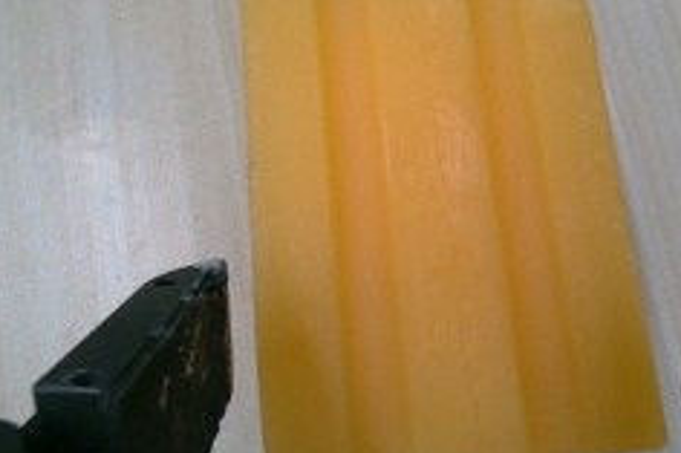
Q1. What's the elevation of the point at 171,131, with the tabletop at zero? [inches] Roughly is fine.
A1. ~0 inches.

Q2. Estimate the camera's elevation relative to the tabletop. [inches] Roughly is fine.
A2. ~8 inches.

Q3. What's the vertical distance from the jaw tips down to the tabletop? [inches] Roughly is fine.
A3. ~3 inches.

